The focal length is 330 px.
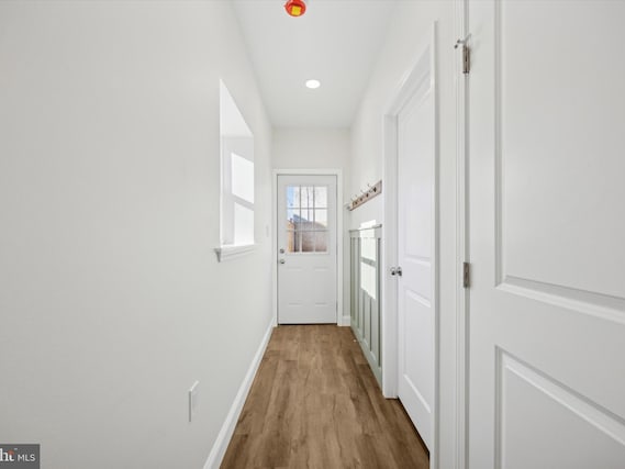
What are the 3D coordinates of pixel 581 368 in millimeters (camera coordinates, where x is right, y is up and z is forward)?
(561, -280, 677)

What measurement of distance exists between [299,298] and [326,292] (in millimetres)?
372

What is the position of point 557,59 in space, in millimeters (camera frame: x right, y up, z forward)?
(559, 398, 741)

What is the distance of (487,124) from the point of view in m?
1.01

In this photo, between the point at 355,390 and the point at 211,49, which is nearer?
the point at 211,49

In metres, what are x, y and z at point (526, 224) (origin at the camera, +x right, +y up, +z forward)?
(0.56, 0.03, 0.84)

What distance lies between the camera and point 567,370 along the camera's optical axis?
2.34ft

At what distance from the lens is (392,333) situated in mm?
2228

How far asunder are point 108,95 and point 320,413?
6.69 ft

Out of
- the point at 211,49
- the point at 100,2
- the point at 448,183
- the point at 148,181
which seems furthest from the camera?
the point at 211,49

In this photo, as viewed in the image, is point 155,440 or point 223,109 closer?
point 155,440

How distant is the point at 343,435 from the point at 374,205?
1667 millimetres

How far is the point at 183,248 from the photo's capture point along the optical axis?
124 centimetres

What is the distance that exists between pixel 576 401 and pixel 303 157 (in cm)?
393

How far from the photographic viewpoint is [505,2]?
92 cm

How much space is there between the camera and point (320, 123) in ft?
13.7

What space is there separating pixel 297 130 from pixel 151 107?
353 centimetres

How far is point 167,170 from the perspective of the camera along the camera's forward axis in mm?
1102

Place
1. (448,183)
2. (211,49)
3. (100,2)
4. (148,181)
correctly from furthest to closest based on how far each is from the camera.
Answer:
(211,49) → (448,183) → (148,181) → (100,2)

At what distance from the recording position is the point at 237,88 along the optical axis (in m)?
2.22

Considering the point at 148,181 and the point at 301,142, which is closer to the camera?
the point at 148,181

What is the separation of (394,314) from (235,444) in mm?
1230

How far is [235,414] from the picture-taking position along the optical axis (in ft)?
6.44
